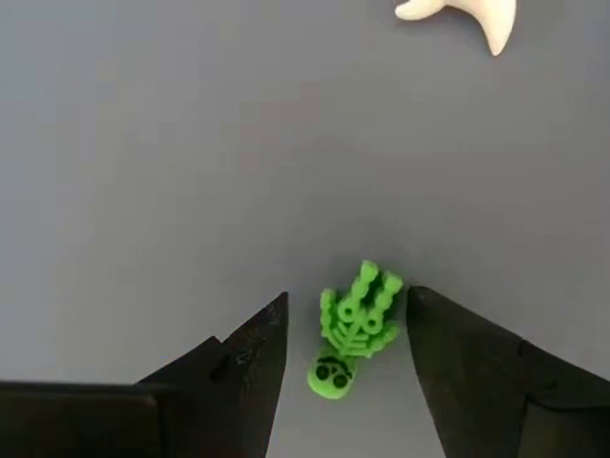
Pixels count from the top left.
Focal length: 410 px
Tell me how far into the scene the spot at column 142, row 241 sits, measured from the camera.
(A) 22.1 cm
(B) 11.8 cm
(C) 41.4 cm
B
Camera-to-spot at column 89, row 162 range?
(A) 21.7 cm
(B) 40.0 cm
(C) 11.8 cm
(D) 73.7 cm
C
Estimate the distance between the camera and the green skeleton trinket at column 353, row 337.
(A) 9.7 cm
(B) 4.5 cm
A
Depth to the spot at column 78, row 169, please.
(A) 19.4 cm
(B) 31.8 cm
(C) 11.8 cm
C
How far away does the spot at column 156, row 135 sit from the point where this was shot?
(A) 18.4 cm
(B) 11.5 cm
B
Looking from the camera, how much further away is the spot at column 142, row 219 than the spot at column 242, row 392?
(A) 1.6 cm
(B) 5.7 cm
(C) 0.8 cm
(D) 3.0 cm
B
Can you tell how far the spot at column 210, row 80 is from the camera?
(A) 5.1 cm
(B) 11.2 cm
B
